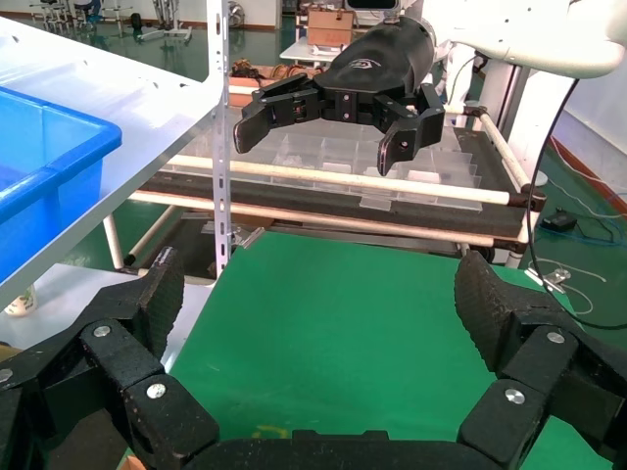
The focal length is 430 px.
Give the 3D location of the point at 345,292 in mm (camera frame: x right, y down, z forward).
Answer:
(53, 96, 718)

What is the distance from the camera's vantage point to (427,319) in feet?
2.23

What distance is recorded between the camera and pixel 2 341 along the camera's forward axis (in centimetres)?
69.8

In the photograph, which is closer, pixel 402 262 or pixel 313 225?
pixel 402 262

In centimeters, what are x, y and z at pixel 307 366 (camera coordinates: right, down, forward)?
(-0.9, 18.1, 58.3)

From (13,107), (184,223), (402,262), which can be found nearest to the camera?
(13,107)

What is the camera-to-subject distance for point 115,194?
0.38 meters

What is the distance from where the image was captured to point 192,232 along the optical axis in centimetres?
158.9

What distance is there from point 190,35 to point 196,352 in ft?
18.64

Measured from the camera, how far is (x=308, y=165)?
3.621 feet

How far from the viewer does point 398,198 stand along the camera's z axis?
103.9 centimetres

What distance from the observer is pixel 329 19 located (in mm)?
3208

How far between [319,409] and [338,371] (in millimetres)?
67

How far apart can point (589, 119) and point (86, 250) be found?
3.49 metres

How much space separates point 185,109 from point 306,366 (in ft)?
1.27

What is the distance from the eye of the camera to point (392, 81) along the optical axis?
0.34 m

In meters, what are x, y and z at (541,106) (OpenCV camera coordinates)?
(0.887, -0.502, 1.689)

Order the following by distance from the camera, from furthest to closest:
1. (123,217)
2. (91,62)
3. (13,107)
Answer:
(123,217) > (91,62) > (13,107)

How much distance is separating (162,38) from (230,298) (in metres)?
5.42

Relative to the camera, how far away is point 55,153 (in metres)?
0.36

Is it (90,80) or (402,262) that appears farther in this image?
(402,262)

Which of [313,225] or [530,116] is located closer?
[313,225]

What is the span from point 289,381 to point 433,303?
287 millimetres
